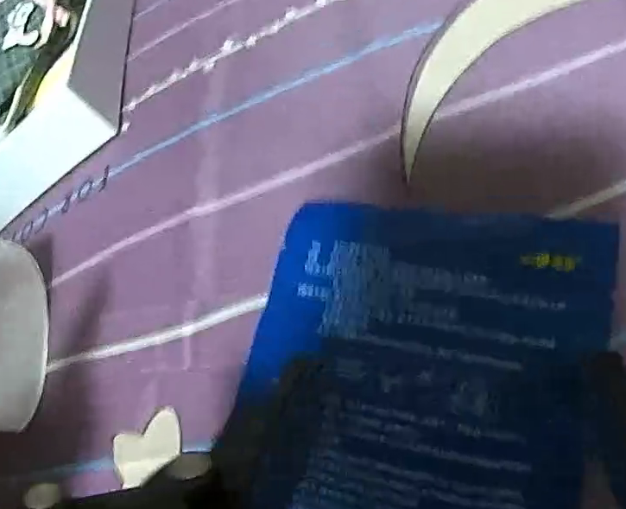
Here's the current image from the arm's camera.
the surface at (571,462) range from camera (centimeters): 10.9
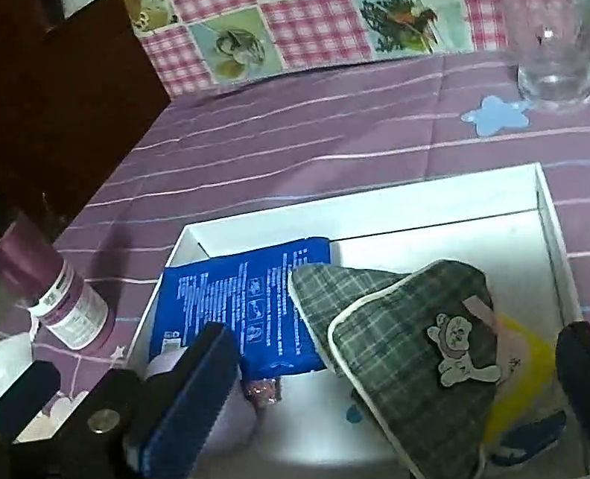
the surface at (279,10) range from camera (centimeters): 52.1
